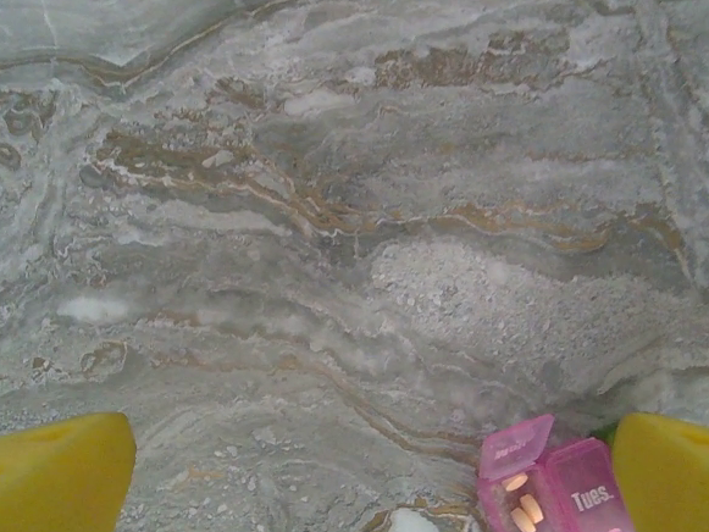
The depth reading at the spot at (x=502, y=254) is 24.5cm.
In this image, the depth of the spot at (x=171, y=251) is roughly 24.3cm.
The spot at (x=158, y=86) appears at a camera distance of 26.9cm.
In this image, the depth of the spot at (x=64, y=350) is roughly 22.9cm.
